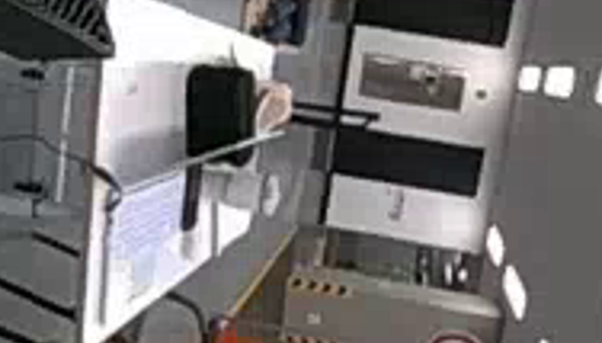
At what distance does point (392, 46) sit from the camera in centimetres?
1012.1

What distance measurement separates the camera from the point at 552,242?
6.372 metres

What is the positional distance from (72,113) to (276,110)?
87.6 centimetres

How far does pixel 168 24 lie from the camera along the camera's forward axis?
1346mm

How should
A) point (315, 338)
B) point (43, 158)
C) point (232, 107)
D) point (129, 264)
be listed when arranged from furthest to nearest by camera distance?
1. point (315, 338)
2. point (43, 158)
3. point (232, 107)
4. point (129, 264)

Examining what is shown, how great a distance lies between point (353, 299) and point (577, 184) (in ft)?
10.970

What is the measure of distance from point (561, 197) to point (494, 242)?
11.053ft

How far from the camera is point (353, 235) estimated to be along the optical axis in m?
10.487

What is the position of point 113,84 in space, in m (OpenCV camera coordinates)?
(-0.296, -0.136, 1.141)

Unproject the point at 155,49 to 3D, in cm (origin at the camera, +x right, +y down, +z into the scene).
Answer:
(-26.0, -21.8, 129.0)

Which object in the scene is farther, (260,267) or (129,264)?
(260,267)

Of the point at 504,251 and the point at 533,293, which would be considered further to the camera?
the point at 504,251

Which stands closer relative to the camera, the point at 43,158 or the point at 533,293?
the point at 43,158

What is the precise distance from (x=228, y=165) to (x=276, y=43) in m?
3.877

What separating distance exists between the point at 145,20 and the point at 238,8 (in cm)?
340.9

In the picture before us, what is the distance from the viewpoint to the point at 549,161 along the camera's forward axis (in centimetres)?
710.4

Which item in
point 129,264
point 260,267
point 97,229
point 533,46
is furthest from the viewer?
point 533,46

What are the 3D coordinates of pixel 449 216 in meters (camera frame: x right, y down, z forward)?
(2.212, 0.669, 10.133)

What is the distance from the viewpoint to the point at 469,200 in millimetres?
10069

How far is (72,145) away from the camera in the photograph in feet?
8.430

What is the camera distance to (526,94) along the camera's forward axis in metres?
9.015

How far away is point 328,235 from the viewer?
10.513 m

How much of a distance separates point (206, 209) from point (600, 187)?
433.8cm
